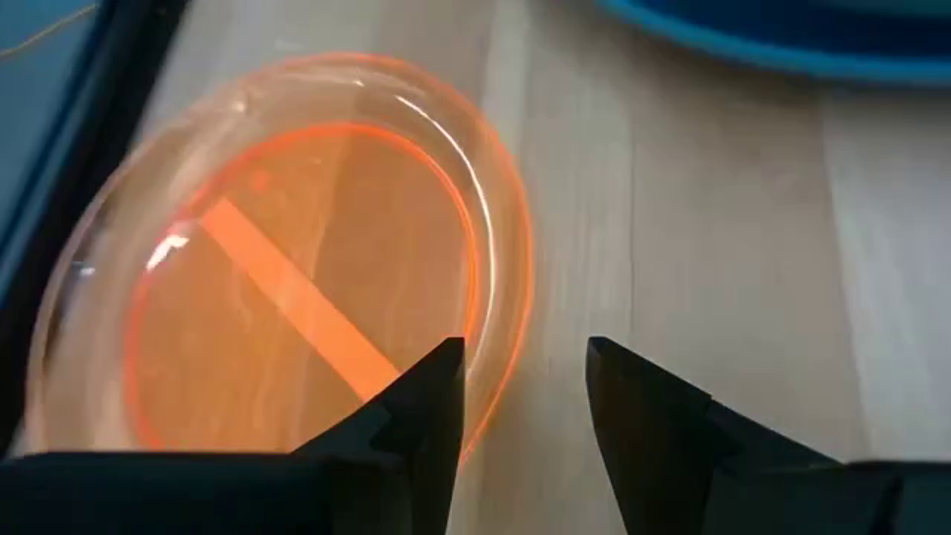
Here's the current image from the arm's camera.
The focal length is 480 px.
Operator: Required end-effector translation to the blue plate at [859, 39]?
[a] right by 0.080 meters / down by 0.069 meters / forward by 0.028 meters
[b] left by 0.080 meters / down by 0.069 meters / forward by 0.028 meters
[c] right by 0.080 meters / up by 0.069 meters / forward by 0.028 meters
[d] left by 0.080 meters / up by 0.069 meters / forward by 0.028 meters
Robot: [c] right by 0.080 meters / up by 0.069 meters / forward by 0.028 meters
